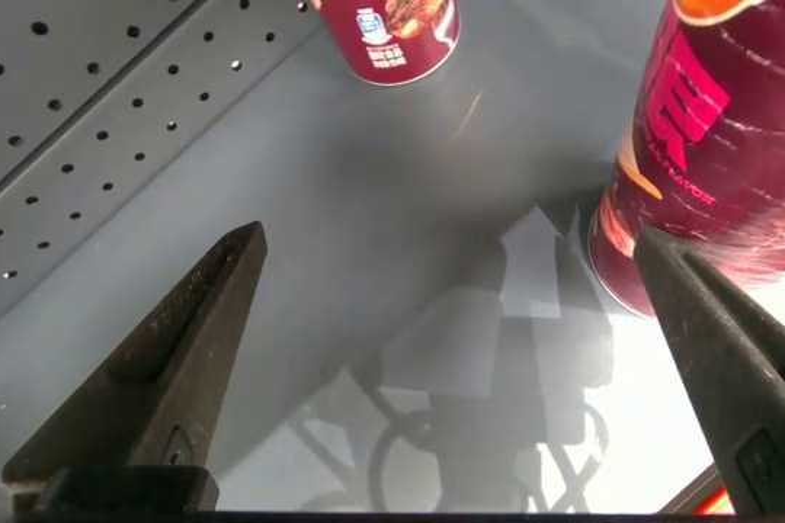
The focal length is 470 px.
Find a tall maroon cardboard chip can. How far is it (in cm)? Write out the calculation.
Pixel: (394, 35)
Endpoints: (336, 42), (457, 42)
Size in pixels = 457 - 336 = 121 px
Physical size ≈ 6.1 cm
Depth = focal length · physical size / size in pixels = 470 · 6.1 / 121 = 23.7 cm
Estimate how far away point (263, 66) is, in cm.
26.6
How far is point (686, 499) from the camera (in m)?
0.168
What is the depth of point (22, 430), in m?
0.252
